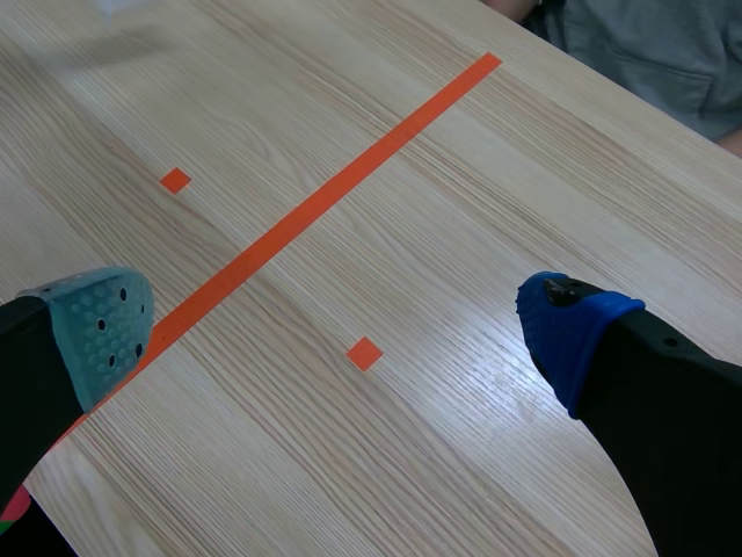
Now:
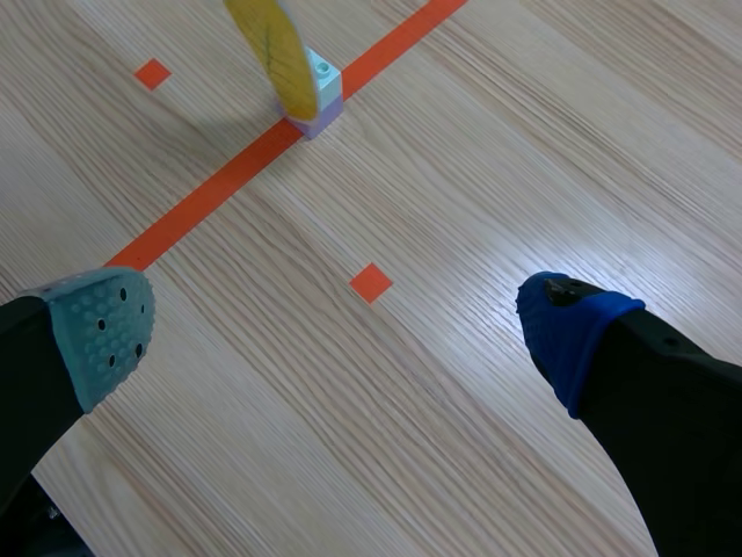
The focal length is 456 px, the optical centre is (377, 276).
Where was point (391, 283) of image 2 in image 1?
[381, 353]
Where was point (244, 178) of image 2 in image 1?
[254, 267]
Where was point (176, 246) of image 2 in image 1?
[196, 326]
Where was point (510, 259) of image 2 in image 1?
[480, 330]
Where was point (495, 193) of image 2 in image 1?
[465, 275]
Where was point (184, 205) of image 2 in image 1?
[203, 291]
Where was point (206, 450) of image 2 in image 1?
[224, 508]
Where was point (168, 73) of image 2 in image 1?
[189, 179]
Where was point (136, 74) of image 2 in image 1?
[161, 181]
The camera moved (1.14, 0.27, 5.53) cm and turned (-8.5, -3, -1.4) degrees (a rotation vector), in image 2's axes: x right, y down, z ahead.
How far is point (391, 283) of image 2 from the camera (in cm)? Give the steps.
In image 1: (381, 353)
Lens distortion: small
With the camera's turn undone = (381, 353) rotated by (8.5, 3, 1.4) degrees = (404, 285)
Parallax in x = 404 − 391 = 13 px
Pixels from centre = 404 − 377 = 27 px
Depth = (focal length × move right − pixels from centre × move ahead) ÷ parallax = (456 × 1.14 − 27 × 5.53) ÷ 13 = (519.84 − 149.31) ÷ 13 = 370.53 ÷ 13 = 28.5 cm
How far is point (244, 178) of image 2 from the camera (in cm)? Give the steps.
In image 1: (254, 267)
Lens distortion: small
With the camera's turn undone = (254, 267) rotated by (8.5, 3, 1.4) degrees = (279, 196)
Parallax in x = 279 − 244 = 35 px
Pixels from centre = 279 − 377 = -98 px
Depth = (focal length × move right − pixels from centre × move ahead) ÷ parallax = (456 × 1.14 − (-98) × 5.53) ÷ 35 = (519.84 − (-541.94)) ÷ 35 = 1061.78 ÷ 35 = 30.3 cm
